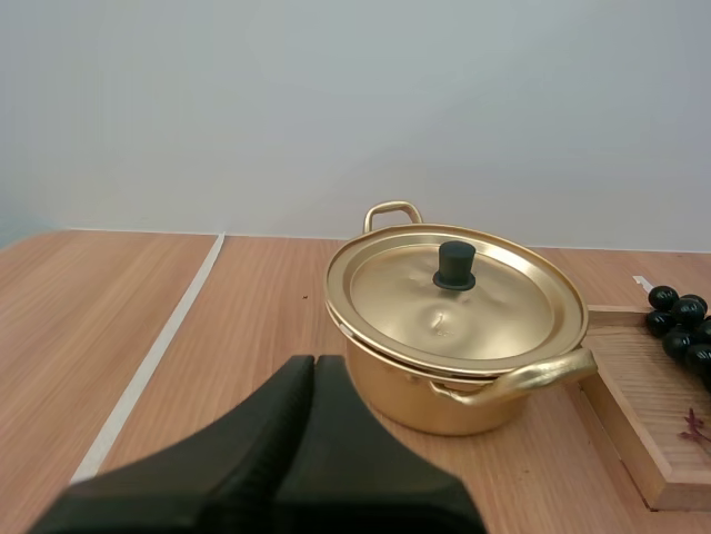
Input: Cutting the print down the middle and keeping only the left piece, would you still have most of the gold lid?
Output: No
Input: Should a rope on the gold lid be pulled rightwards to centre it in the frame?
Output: No
